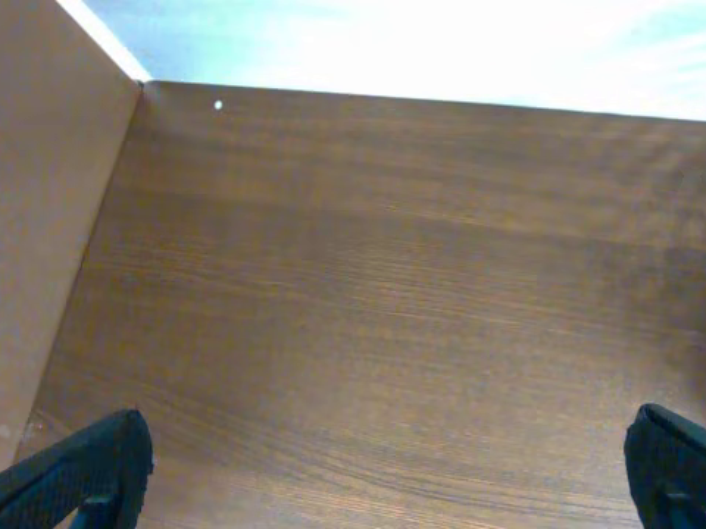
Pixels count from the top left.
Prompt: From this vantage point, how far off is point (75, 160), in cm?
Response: 55.2 cm

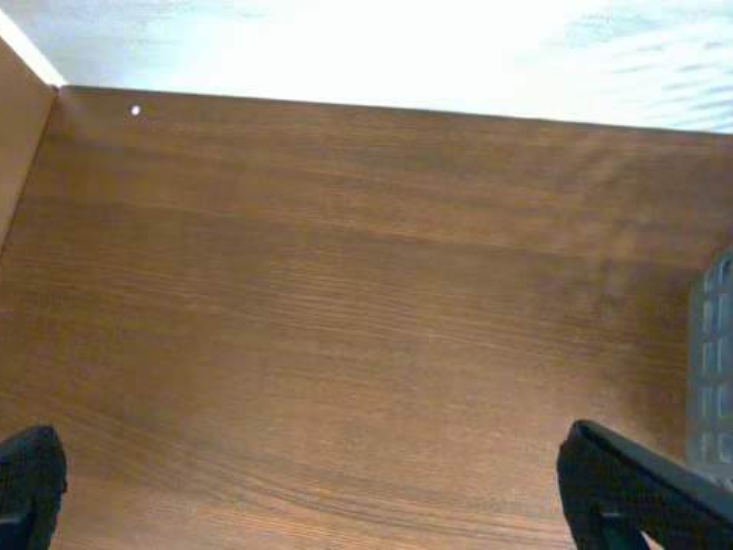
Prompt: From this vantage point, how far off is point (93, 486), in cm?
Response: 44.0 cm

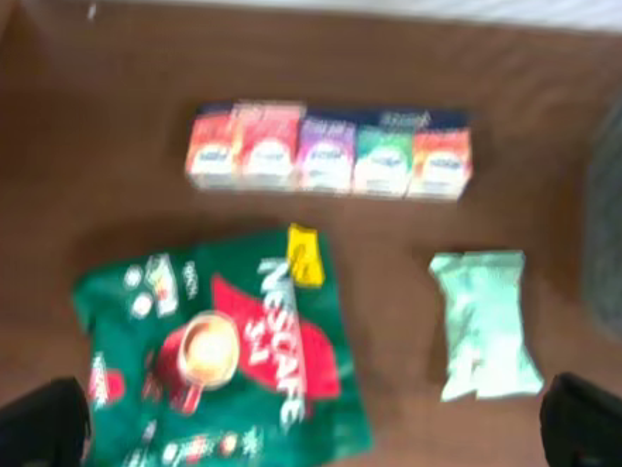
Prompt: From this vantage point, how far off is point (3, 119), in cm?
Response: 54.5 cm

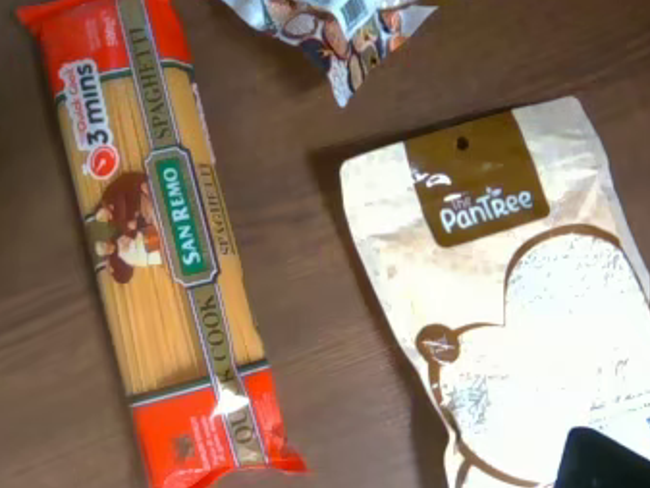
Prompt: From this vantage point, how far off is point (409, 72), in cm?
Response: 39.2 cm

